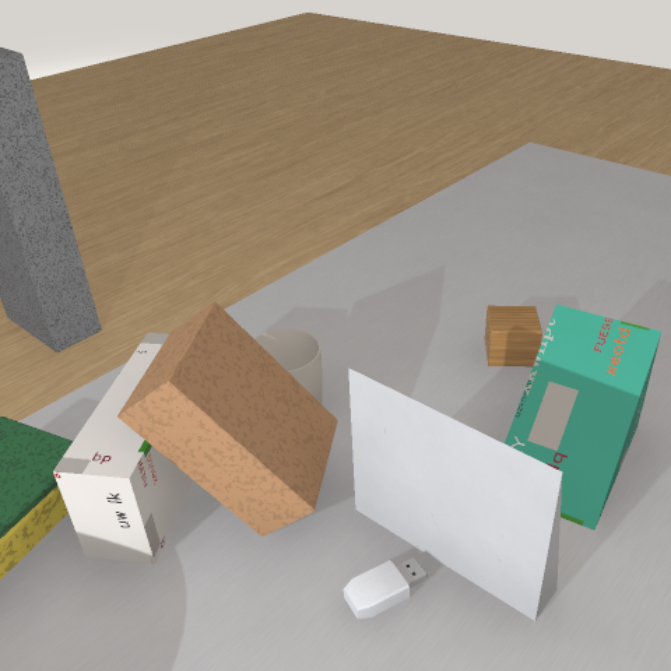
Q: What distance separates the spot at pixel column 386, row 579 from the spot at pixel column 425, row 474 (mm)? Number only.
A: 56
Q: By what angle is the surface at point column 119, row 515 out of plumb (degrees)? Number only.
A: 0
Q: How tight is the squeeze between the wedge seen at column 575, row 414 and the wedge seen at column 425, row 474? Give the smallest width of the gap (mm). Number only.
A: 36
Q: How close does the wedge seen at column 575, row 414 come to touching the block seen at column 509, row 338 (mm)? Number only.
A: 32
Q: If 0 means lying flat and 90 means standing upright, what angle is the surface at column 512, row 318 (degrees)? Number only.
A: 0
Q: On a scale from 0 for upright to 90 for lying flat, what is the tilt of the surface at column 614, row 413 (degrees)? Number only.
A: 52
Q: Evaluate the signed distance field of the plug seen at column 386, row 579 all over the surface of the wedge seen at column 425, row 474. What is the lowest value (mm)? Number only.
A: 10
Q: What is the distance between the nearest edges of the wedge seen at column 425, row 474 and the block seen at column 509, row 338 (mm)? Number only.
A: 136
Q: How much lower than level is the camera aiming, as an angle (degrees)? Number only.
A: 35
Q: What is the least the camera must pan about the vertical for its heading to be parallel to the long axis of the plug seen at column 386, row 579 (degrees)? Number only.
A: 64
